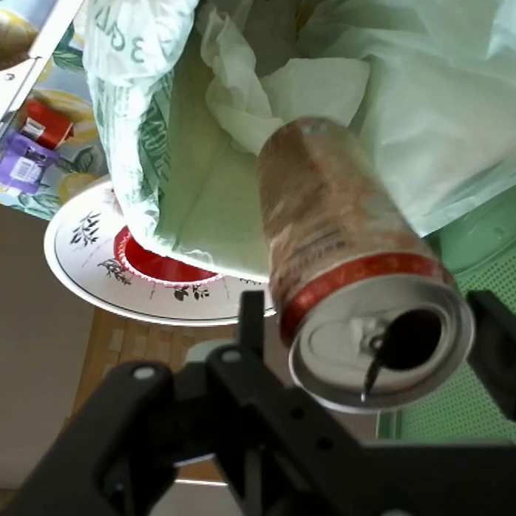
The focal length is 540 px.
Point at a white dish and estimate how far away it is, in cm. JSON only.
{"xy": [86, 222], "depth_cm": 62.2}
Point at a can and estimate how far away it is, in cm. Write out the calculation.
Location: (375, 315)
Endpoints: (279, 312), (407, 224)
Apparent size = √((407 − 279)² + (312 − 224)²) = 155 px
Actual size ≈ 4.8 cm
Depth = focal length × actual size ÷ apparent size = 540 × 4.8 ÷ 155 = 16.7 cm
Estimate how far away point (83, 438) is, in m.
0.095
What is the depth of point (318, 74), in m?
0.369
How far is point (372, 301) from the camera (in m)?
0.154
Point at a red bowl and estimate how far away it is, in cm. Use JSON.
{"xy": [159, 269], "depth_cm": 66.7}
